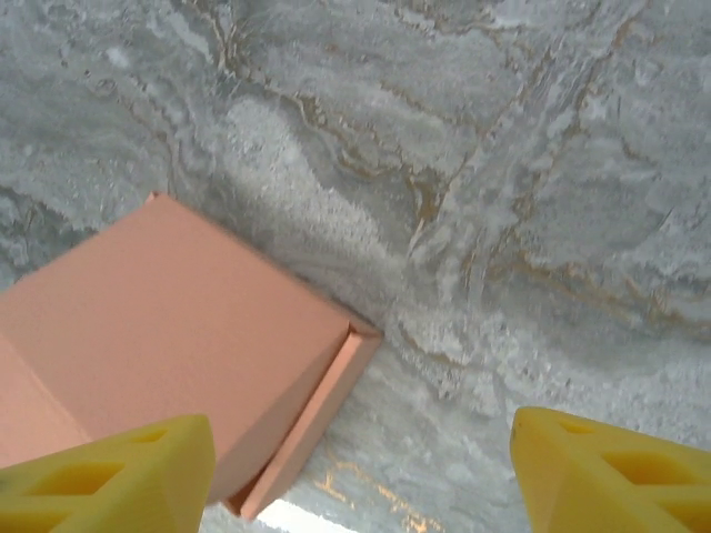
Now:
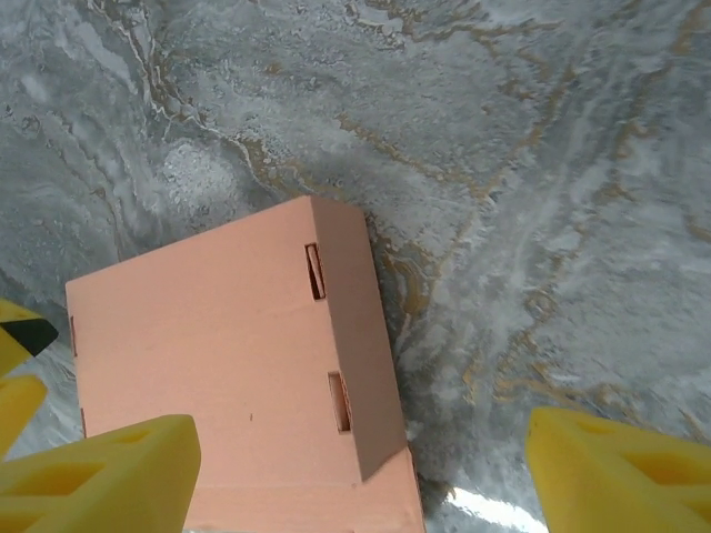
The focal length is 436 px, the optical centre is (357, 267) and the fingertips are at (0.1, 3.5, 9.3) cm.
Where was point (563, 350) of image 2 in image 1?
[540, 239]
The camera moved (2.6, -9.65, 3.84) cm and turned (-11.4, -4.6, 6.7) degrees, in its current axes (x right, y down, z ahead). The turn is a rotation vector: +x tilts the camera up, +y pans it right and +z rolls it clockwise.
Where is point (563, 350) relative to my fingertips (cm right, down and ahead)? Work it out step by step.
Match in image 1: (540, 239)
Lens distortion: small
Without the rotation = (540, 239) rotated by (11.4, 4.6, -6.7) degrees = (581, 121)
Parallax in y = 121 - 350 = -229 px
Pixels from centre = 121 - 267 = -146 px
Depth = (focal length · move down - pixels from centre · move ahead) / parallax = (436 · (-9.65) - (-146) · 3.84) / (-229) = (-4207.4 - (-560.64)) / (-229) = -3646.76 / (-229) = 15.9 cm
Right of the camera = (x - centre x) · depth / focal length = (563 - 357) · 15.9 / 436 = 7.5 cm
Down from the camera = (y - centre y) · depth / focal length = (350 - 267) · 15.9 / 436 = 3.0 cm
Offset = (right, down, depth) - fingertips = (7.5, 3.0, 15.9) - (0.1, 3.5, 9.3) = (7.4, -0.5, 6.6) cm
Between the fingers? no
